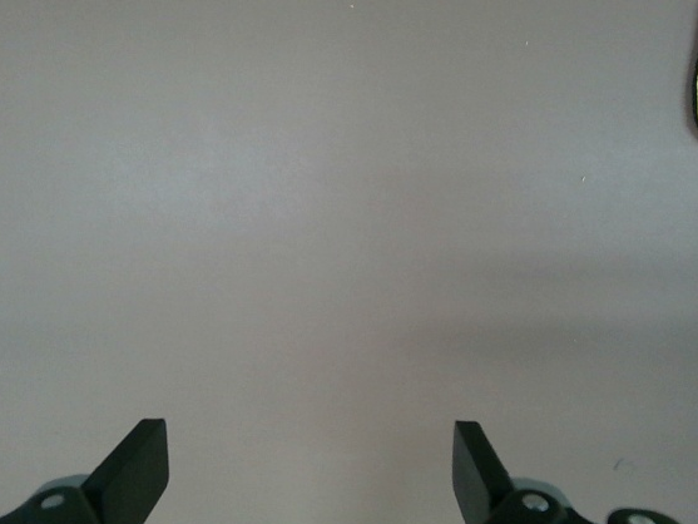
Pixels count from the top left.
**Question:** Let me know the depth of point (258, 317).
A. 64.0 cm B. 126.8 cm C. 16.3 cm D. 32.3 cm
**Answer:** A

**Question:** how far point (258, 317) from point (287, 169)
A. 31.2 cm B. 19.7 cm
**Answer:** B

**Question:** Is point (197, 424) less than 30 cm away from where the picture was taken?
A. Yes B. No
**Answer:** B

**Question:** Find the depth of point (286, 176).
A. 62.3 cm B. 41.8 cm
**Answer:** A

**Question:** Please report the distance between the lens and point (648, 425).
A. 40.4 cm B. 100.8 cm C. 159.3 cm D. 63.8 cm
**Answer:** D

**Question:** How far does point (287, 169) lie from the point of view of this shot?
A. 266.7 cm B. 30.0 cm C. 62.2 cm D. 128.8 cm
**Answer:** C

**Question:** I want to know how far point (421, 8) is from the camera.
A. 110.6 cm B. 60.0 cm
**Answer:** B

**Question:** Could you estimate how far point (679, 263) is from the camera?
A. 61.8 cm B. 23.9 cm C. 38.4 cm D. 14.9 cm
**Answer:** A

